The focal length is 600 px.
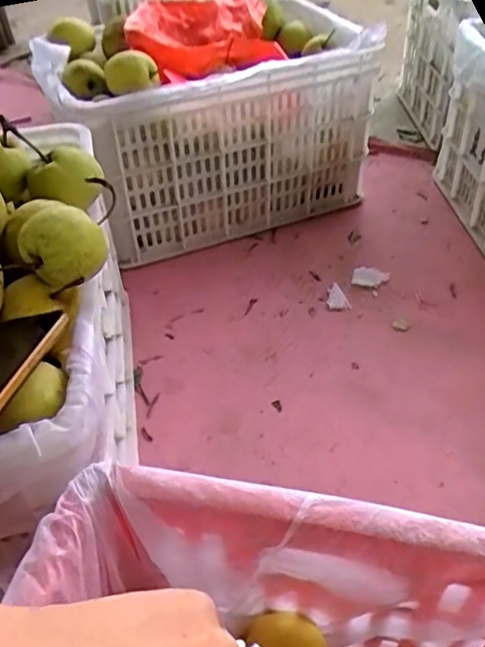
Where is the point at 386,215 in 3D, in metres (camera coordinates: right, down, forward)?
(0.265, -0.198, 1.110)

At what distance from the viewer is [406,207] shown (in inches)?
44.24

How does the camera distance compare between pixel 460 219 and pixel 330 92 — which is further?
pixel 460 219

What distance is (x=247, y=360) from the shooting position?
86.6 centimetres

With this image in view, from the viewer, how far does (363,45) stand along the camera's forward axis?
3.215 ft

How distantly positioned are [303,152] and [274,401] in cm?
45.8

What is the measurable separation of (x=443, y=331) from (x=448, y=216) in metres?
0.311

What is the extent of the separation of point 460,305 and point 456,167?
1.040ft

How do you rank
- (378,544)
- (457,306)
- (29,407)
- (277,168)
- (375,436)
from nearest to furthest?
(378,544), (29,407), (375,436), (457,306), (277,168)

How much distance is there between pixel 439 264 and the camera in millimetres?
994

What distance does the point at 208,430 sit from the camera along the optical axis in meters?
0.777

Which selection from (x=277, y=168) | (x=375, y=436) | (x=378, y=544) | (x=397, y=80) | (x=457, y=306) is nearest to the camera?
(x=378, y=544)

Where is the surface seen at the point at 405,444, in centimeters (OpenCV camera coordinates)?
(20.3, 15.0, 74.3)

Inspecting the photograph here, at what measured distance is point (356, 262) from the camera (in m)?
1.018

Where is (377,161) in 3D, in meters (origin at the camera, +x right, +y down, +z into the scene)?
(0.280, -0.335, 1.258)

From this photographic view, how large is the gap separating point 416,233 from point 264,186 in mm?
279

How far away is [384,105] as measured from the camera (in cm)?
148.8

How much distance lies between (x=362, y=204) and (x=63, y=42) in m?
0.584

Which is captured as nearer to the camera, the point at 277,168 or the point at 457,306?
the point at 457,306

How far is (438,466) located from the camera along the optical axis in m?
0.719

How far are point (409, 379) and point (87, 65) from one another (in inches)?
26.08

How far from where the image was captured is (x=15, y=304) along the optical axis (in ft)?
1.765

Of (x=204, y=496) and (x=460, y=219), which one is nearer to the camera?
(x=204, y=496)
